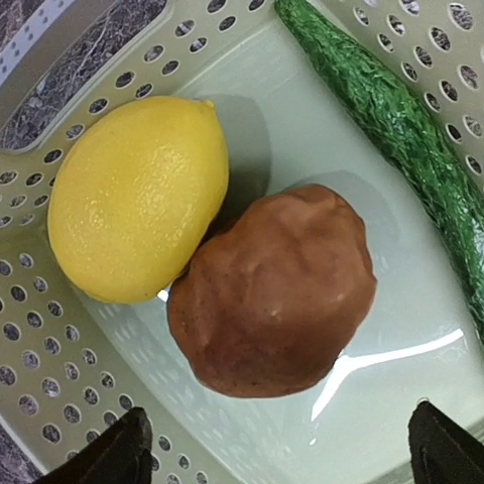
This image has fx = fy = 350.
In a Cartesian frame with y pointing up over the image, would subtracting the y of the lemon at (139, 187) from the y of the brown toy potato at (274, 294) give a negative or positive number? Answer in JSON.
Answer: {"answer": "negative"}
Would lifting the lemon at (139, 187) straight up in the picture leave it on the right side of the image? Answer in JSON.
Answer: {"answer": "no"}
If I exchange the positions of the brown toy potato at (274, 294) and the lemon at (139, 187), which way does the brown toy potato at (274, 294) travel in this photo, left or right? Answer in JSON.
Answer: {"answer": "left"}
